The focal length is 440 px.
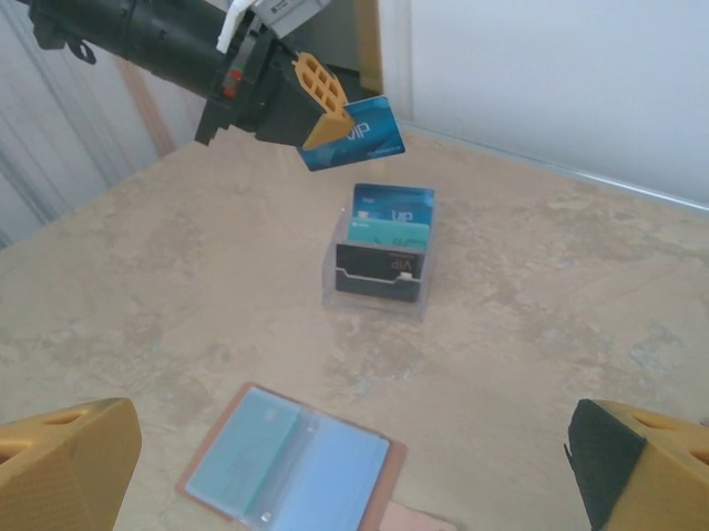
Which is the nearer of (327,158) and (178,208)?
(327,158)

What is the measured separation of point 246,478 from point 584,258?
401mm

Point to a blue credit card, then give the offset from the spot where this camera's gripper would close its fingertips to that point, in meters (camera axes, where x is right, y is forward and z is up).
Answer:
(355, 134), offset (0.002, 0.240, 0.132)

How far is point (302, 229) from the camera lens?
22.03 inches

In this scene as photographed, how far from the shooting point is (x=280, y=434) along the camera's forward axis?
362mm

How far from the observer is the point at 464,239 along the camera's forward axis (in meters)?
0.52

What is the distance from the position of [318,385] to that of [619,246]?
1.185 ft

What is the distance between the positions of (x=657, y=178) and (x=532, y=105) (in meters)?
0.20

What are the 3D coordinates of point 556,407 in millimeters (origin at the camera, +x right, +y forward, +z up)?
(171, 361, -121)

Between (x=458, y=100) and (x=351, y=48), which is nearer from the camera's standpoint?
(x=458, y=100)

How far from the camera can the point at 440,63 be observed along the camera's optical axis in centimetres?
71.1

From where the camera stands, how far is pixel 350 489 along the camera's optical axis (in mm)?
330

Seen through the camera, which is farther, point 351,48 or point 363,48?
point 351,48

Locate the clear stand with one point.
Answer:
(379, 261)

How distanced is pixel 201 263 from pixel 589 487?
508 millimetres

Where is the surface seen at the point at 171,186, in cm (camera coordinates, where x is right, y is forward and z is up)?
(-27.8, 66.8, 11.8)

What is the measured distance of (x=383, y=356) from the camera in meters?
0.41

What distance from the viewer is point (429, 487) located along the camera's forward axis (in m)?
0.33

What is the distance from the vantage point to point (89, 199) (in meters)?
0.73
